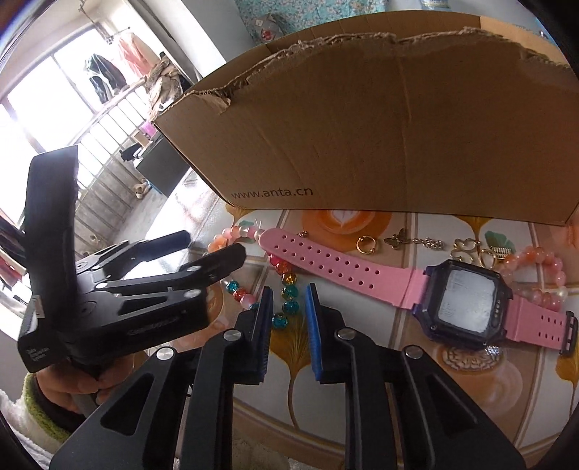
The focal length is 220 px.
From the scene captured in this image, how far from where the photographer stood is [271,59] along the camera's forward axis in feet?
0.233

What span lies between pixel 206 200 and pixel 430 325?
9.60 inches

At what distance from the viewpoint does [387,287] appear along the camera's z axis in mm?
108

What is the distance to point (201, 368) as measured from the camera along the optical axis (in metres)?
0.060

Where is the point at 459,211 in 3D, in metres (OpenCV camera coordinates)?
(0.109, -0.017, 0.109)

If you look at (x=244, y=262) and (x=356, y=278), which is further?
(x=244, y=262)

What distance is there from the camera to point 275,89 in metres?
0.085

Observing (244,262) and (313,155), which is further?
(244,262)

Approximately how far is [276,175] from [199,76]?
73.68 inches

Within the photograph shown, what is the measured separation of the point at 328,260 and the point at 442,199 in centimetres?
8.1

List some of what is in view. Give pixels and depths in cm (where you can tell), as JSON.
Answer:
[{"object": "bracelet", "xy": [286, 289]}, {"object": "bench", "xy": [338, 392], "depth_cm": 9.3}, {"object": "cardboard box", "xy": [362, 127], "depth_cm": 9.0}]

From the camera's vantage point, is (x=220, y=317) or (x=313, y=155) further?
(x=220, y=317)

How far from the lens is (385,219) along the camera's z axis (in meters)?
0.136

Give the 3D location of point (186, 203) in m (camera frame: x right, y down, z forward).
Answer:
(-0.128, -0.046, 0.262)

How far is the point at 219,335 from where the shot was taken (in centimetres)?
7.7

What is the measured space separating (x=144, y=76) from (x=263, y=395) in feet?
8.531

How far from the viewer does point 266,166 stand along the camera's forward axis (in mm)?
138

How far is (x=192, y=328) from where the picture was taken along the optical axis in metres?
0.090
